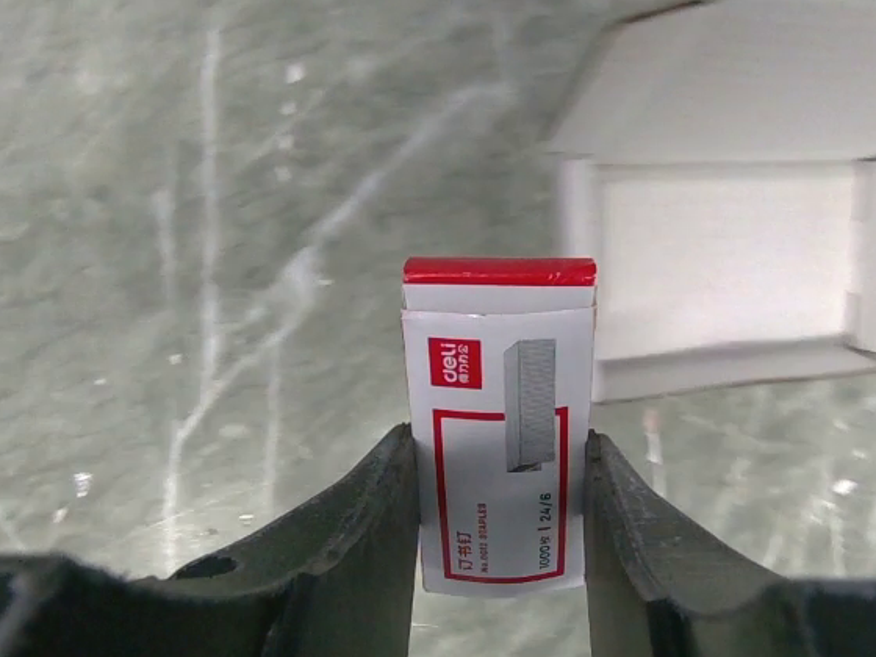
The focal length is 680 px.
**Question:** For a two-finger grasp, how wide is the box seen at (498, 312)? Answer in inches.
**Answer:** Looks like 1.3 inches.

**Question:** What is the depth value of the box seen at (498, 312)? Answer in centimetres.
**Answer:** Around 12.4 centimetres.

